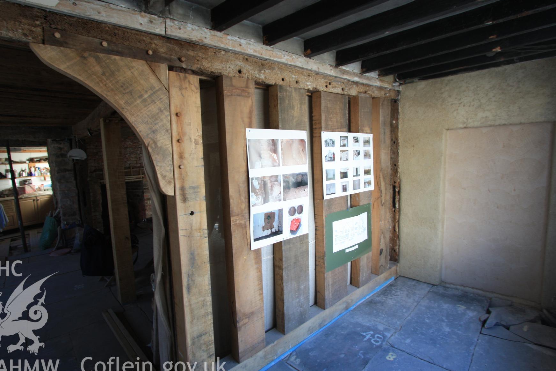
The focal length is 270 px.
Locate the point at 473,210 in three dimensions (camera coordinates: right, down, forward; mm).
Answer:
(2432, 306, 3417)

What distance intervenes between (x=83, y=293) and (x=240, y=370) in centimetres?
295

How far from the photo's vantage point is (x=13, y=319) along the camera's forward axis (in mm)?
2963

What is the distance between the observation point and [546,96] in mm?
2836

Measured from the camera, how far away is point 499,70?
3039mm

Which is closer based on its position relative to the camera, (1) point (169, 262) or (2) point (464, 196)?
(1) point (169, 262)

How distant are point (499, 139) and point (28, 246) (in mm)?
8932

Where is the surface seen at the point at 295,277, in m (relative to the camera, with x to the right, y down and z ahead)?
(0.16, 0.83, 2.44)

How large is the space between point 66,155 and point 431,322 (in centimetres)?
739

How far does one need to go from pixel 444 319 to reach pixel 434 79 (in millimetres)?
2802

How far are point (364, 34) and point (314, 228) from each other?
1.78 meters

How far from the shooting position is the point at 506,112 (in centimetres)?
306

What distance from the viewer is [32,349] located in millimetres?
2585

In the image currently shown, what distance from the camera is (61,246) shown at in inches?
227

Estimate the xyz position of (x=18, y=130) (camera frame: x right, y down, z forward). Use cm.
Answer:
(-528, -112, 529)

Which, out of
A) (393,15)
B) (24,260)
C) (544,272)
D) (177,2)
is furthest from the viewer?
(24,260)

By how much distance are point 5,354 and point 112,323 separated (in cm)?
91

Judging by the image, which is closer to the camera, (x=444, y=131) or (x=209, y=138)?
(x=209, y=138)

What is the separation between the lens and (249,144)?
2.00 meters

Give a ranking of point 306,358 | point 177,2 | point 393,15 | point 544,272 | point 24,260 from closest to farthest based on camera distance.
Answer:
point 177,2
point 393,15
point 306,358
point 544,272
point 24,260

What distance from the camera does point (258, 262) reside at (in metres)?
2.12

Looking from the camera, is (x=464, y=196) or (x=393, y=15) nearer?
(x=393, y=15)

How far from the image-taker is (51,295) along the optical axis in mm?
3656
